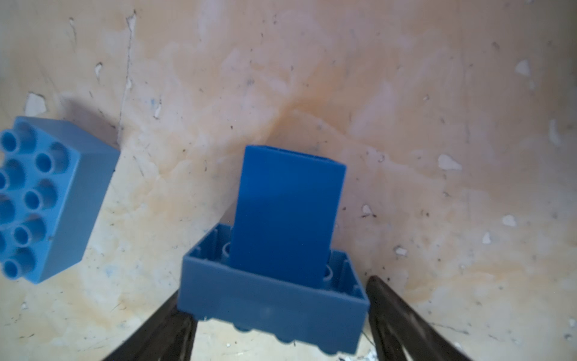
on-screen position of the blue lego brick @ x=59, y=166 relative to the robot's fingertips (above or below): Above.
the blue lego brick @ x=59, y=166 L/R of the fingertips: Left.
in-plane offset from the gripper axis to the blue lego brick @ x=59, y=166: Left by 8.8 centimeters; up by 5.5 centimeters.
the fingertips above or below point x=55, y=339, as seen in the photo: Above.
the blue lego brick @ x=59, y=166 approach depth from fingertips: 0.9 centimeters.
